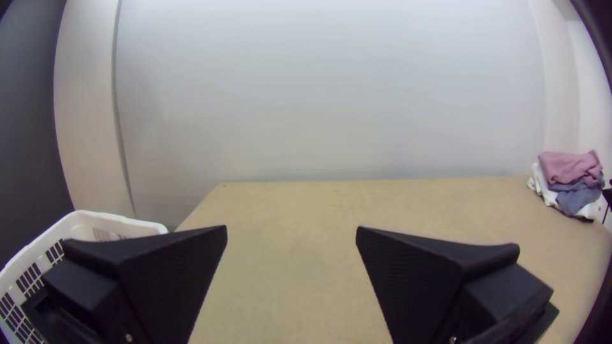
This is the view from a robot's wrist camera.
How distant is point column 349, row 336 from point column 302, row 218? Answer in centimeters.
21.6
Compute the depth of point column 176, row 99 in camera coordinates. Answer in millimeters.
535
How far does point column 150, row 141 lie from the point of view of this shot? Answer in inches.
22.8
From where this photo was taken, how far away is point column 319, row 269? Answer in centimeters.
24.7
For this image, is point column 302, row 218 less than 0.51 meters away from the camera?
yes
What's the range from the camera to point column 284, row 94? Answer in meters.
0.526
